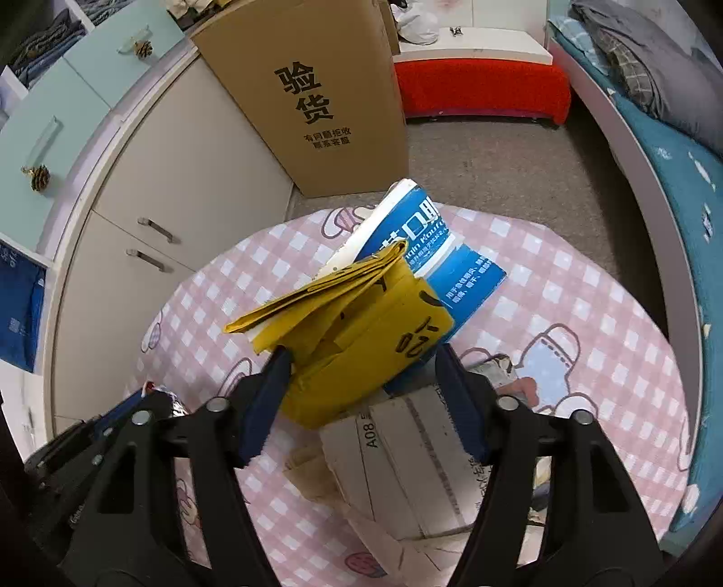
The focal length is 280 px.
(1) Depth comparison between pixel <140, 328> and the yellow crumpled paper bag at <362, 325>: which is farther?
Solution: Measured from the camera, the farther of pixel <140, 328> and the yellow crumpled paper bag at <362, 325> is pixel <140, 328>.
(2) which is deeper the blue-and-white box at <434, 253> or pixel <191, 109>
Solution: Of the two, the blue-and-white box at <434, 253> and pixel <191, 109>, the farther is pixel <191, 109>.
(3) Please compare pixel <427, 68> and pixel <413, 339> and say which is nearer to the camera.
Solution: Depth-wise, of pixel <427, 68> and pixel <413, 339>, the nearer is pixel <413, 339>.
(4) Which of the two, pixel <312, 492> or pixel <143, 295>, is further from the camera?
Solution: Of pixel <312, 492> and pixel <143, 295>, the camera is farther from pixel <143, 295>.
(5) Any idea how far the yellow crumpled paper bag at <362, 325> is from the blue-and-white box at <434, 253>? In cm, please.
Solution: The actual distance between the yellow crumpled paper bag at <362, 325> and the blue-and-white box at <434, 253> is close to 7.6cm.
